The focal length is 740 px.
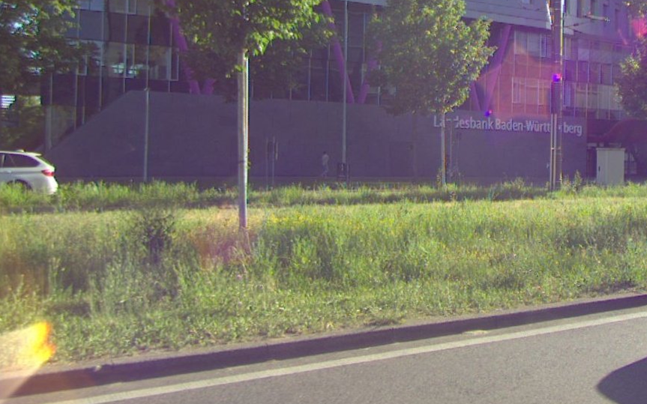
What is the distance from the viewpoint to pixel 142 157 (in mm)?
39438

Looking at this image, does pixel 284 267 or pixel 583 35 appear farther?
pixel 583 35

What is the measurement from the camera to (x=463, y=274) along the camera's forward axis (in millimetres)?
7296

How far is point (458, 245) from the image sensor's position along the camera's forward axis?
8567mm

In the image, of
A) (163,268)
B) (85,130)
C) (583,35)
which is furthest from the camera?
(583,35)

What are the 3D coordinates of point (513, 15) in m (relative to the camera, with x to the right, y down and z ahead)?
(14.97, -14.16, 56.30)

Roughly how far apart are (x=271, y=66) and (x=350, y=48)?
671 inches

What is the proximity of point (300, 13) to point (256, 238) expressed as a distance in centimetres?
320

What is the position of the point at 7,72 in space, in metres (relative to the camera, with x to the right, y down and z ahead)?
(-11.76, -4.73, 29.08)

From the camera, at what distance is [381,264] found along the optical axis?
7.99 meters

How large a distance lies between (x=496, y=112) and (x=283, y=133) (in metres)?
17.7

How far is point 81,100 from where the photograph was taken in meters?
46.5

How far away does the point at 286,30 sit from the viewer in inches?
418

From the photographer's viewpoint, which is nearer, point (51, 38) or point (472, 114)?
point (51, 38)

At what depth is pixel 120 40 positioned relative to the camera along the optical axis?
4679 cm

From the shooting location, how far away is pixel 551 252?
805 centimetres

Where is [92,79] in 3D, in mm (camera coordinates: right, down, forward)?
(-13880, -7183, 46481)

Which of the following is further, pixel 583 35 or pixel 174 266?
pixel 583 35

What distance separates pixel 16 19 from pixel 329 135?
22.4 m

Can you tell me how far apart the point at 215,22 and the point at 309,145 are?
132ft

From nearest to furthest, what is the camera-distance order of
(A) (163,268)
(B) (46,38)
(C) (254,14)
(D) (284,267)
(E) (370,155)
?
(A) (163,268) → (D) (284,267) → (C) (254,14) → (B) (46,38) → (E) (370,155)

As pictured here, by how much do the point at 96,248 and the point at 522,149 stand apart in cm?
5261

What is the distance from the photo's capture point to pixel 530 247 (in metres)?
7.65
